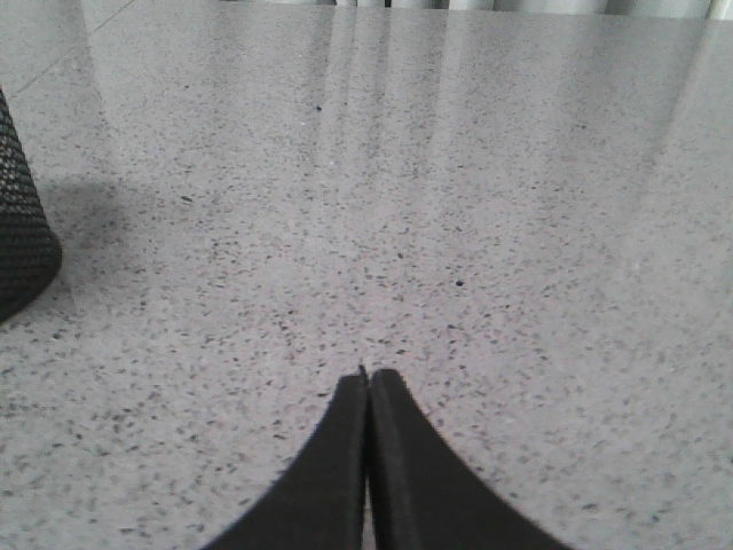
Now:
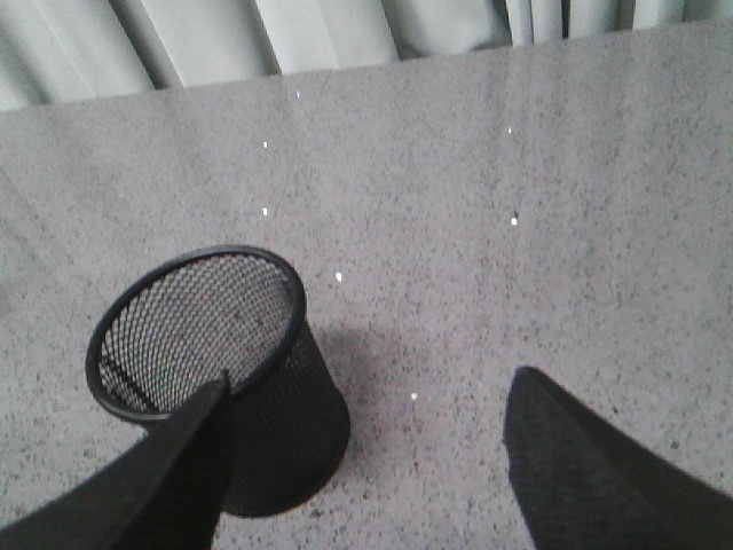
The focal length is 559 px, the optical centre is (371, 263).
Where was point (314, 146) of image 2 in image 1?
[98, 42]
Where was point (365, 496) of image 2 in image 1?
[58, 336]
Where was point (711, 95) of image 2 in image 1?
[512, 53]
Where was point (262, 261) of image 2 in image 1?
out of view
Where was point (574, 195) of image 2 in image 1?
[380, 101]
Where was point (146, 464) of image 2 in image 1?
on the gripper
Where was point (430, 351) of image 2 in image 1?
[193, 204]
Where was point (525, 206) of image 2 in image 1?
[329, 104]
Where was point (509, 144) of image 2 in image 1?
[321, 63]
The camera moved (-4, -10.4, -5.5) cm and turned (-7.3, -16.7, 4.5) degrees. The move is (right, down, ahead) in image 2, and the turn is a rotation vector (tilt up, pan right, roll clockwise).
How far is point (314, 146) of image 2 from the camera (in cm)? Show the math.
Same point in image 1: (98, 42)
Lens distortion: small
Without the rotation = (98, 42) rotated by (7.3, 16.7, -4.5) degrees = (252, -3)
Parallax in y = -3 - 146 = -149 px
Pixels from centre = -3 - 263 = -266 px
Depth = (focal length × move down - pixels from centre × move ahead) / parallax = (559 × (-10.4) - (-266) × (-5.5)) / (-149) = (-5813.6 - 1463) / (-149) = -7276.6 / (-149) = 48.8 cm
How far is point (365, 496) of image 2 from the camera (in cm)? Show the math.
Same point in image 1: (58, 336)
Lens distortion: small
Without the rotation = (58, 336) rotated by (7.3, 16.7, -4.5) degrees = (252, 276)
Parallax in y = 276 - 496 = -220 px
Pixels from centre = 276 - 263 = 13 px
Depth = (focal length × move down - pixels from centre × move ahead) / parallax = (559 × (-10.4) - 13 × (-5.5)) / (-220) = (-5813.6 - (-71.5)) / (-220) = -5742.1 / (-220) = 26.1 cm
